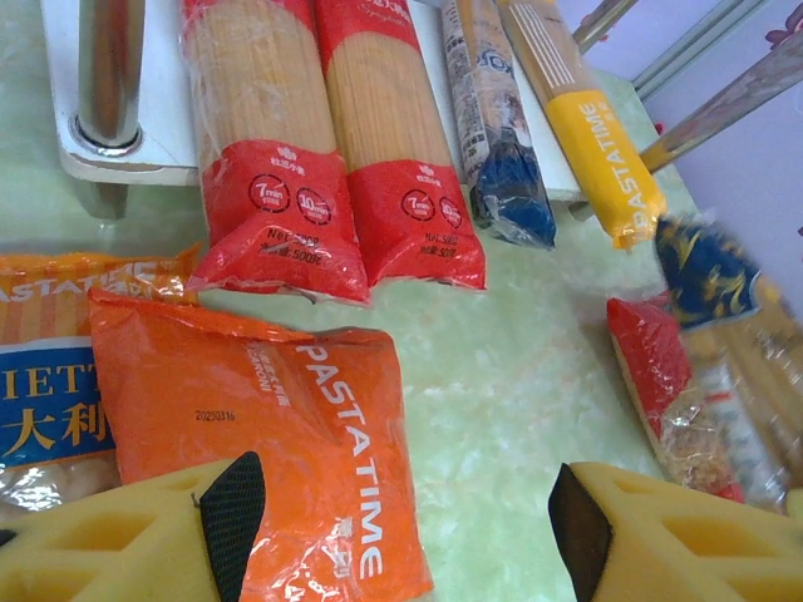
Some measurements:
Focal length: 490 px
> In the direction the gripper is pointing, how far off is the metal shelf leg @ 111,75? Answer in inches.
5.8 inches.
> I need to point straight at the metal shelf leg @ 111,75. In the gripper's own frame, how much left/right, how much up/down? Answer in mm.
Left by 123 millimeters, up by 55 millimeters.
